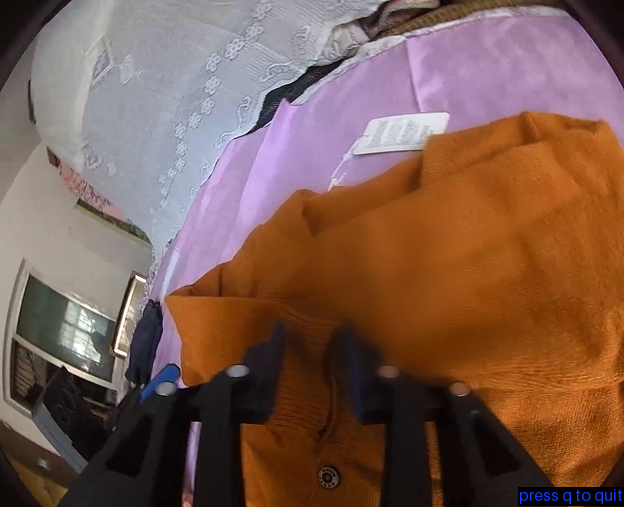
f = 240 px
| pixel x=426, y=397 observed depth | 65 mm |
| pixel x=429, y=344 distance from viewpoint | 82 mm |
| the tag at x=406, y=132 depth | 156 mm |
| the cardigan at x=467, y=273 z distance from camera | 77 mm |
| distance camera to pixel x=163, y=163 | 604 mm |
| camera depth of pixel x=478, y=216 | 81 mm |
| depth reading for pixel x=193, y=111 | 457 mm |
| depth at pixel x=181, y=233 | 575 mm |
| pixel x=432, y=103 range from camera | 143 mm |
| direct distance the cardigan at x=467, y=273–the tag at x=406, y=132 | 133 mm |
